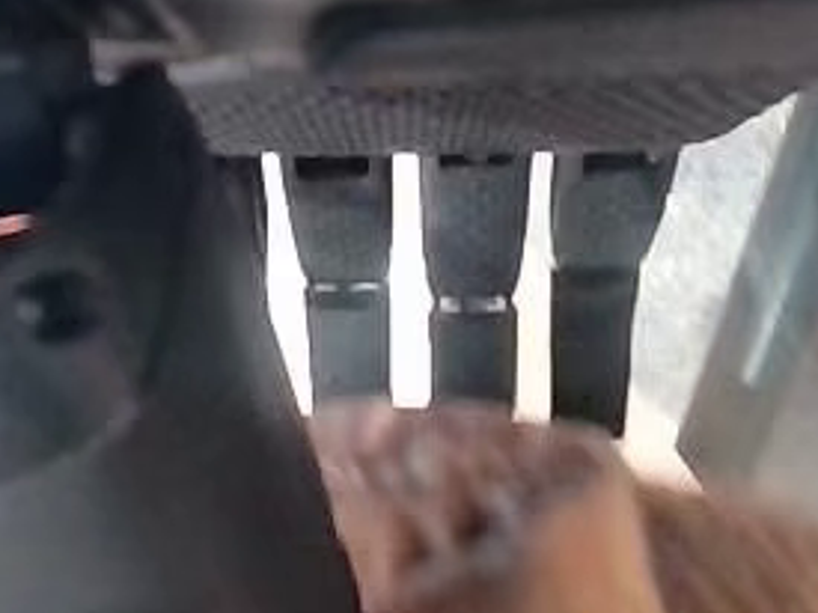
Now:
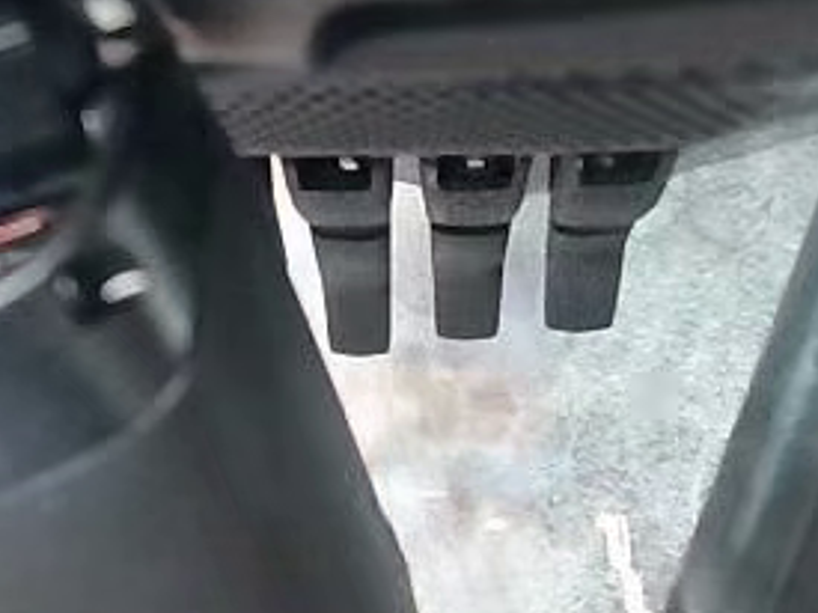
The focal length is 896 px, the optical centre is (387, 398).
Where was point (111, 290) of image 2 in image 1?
moved
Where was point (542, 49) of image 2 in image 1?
on the gripper
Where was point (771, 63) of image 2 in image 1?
on the gripper
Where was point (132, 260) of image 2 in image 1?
moved
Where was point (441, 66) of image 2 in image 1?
on the gripper
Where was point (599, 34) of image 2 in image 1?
on the gripper
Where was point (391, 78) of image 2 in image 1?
on the gripper
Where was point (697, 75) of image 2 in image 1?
on the gripper
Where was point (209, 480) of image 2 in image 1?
on the gripper
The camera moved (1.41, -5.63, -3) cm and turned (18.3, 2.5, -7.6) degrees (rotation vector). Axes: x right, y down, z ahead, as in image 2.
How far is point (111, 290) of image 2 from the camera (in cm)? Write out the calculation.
Match in image 1: it moved, so can't triangulate
Depth by eye ≈ 6.6 cm
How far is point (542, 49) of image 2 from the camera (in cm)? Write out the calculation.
Match in image 1: it moves with the camera, so can't triangulate
Depth by eye ≈ 6.1 cm
